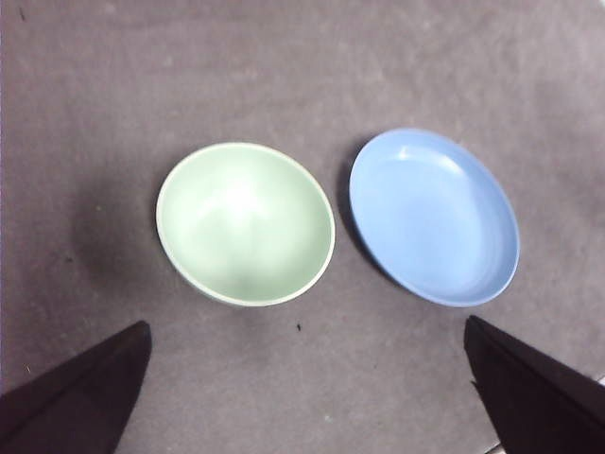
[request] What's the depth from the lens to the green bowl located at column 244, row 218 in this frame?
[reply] 14.8 in, roughly.
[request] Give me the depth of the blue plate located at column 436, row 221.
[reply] The depth is 18.0 in.
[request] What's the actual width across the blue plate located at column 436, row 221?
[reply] Close to 7.8 in.
